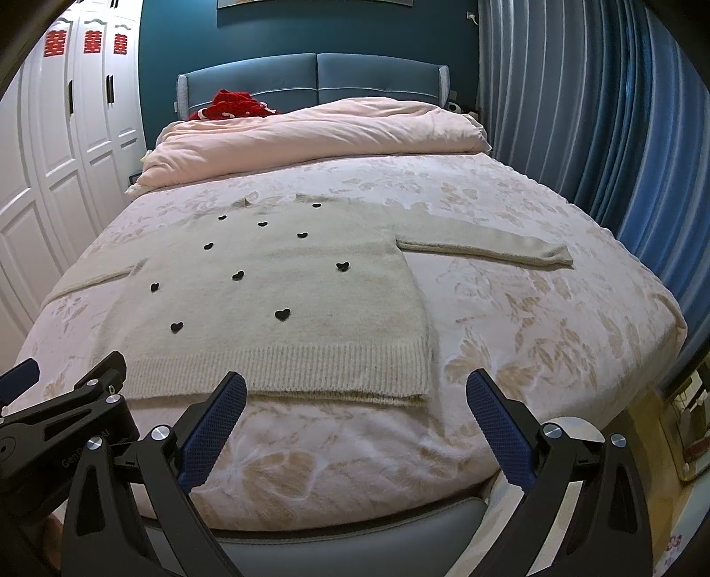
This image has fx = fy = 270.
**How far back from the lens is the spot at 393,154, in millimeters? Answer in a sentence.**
From the viewpoint of this photo, the spot at 393,154 is 1111 millimeters away.

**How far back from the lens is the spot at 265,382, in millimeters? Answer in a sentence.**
From the viewpoint of this photo, the spot at 265,382 is 259 millimeters away.

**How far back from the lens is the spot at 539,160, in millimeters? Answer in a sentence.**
From the viewpoint of this photo, the spot at 539,160 is 1350 millimeters away.

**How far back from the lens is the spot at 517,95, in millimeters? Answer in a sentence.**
From the viewpoint of this photo, the spot at 517,95 is 1304 millimeters away.

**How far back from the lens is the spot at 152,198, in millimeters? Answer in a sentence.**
From the viewpoint of this photo, the spot at 152,198 is 738 millimeters away.

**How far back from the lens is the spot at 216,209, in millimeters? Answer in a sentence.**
From the viewpoint of this photo, the spot at 216,209 is 588 millimeters away.

